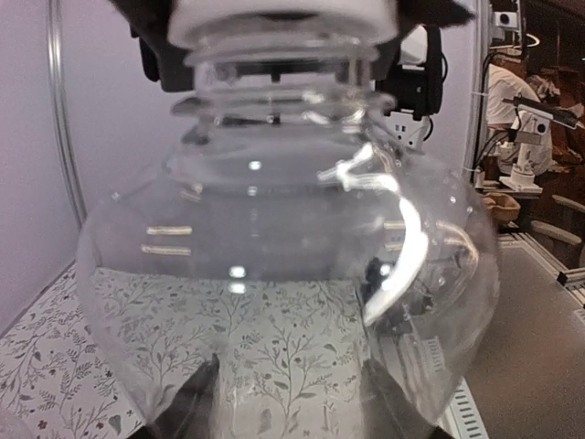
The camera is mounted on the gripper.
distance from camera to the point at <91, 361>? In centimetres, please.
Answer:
Approximately 40.6 cm.
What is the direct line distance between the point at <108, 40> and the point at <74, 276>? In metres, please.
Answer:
Approximately 0.574 m.
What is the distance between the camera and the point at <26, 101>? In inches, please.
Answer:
Approximately 20.4 in.
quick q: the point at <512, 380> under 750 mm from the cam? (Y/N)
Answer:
Y.
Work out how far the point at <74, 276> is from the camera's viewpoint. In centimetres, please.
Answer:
Approximately 62.6 cm.
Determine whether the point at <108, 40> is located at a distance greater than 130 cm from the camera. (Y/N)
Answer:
N.
